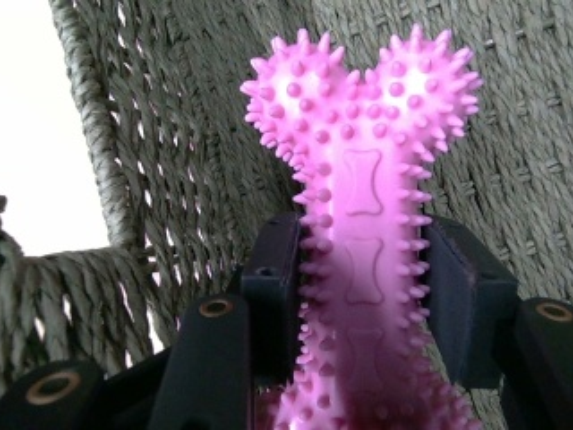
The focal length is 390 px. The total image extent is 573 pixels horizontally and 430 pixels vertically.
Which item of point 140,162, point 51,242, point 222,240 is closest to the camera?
point 140,162

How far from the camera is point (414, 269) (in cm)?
7.7

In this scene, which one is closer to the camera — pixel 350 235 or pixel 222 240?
pixel 350 235

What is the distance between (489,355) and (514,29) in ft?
0.401

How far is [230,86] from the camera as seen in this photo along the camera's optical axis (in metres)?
0.163

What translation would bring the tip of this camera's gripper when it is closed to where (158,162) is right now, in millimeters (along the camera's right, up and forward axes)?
(-58, 23, 12)

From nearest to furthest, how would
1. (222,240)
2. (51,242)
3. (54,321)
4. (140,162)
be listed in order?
(54,321), (140,162), (222,240), (51,242)

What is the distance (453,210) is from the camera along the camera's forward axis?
14.2 centimetres

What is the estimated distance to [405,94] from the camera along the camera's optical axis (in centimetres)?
7.6

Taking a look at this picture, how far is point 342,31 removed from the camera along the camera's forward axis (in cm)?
14.9

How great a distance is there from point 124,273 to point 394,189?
64mm

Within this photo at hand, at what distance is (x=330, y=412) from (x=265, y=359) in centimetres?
1.9

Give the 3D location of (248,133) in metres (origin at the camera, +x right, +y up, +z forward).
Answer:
(-0.015, 0.033, 0.162)

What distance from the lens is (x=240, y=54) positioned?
6.34 inches

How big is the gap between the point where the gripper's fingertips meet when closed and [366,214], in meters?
0.036

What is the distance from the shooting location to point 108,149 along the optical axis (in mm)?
103

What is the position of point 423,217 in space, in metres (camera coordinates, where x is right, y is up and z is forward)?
(0.028, -0.001, 0.077)

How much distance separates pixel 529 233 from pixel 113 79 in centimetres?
14.7

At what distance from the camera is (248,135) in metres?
0.162

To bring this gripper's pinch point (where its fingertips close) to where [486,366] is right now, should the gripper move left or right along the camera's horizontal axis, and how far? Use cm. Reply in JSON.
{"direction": "right", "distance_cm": 1.7}

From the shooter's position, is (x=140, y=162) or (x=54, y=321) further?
(x=140, y=162)

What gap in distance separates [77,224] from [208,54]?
0.102m

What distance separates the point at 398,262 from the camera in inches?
2.97

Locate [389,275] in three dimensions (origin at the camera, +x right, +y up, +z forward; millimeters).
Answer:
(20, -12, 75)

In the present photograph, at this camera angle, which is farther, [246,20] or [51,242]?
[51,242]

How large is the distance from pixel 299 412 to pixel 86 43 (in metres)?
0.104

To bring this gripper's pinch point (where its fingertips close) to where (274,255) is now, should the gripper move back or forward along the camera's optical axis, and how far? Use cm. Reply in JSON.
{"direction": "back", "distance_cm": 3.5}
